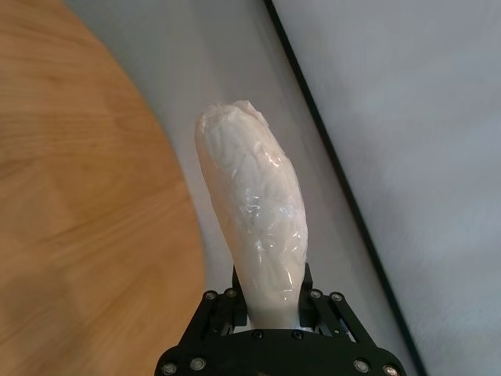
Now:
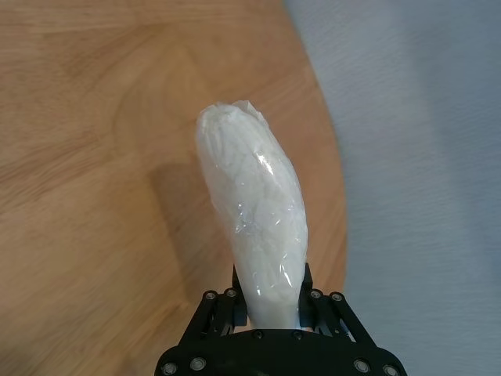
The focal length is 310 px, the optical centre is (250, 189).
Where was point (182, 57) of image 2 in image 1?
[46, 185]
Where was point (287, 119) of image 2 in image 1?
[151, 230]
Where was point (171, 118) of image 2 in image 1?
[22, 239]
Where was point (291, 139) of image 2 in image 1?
[152, 247]
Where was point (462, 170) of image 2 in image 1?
hidden
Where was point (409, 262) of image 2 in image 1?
hidden
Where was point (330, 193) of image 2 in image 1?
[189, 294]
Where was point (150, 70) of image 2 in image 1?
[10, 198]
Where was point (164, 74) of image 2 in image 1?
[24, 201]
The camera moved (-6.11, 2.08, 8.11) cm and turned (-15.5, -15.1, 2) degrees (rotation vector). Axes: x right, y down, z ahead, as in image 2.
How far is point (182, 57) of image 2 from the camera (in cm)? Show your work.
Match in image 1: (46, 185)
Lens distortion: small
With the camera's turn undone = (46, 185) rotated by (15.5, 15.1, -2) degrees = (142, 109)
Parallax in y = 109 - 57 = 52 px
Pixels from centre = 109 - 189 = -80 px
Depth = (focal length * move down - pixels from centre * move ahead) / parallax = (310 * 2.08 - (-80) * 8.11) / 52 = (644.8 - (-648.8)) / 52 = 1293.6 / 52 = 24.9 cm
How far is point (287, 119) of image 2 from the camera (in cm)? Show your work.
Match in image 1: (151, 230)
Lens distortion: small
With the camera's turn undone = (151, 230) rotated by (15.5, 15.1, -2) degrees = (236, 147)
Parallax in x = 236 - 287 = -51 px
Pixels from centre = 236 - 250 = -14 px
Depth = (focal length * move right - pixels from centre * move ahead) / parallax = (310 * (-6.11) - (-14) * 8.11) / (-51) = (-1894.1 - (-113.54)) / (-51) = -1780.56 / (-51) = 34.9 cm
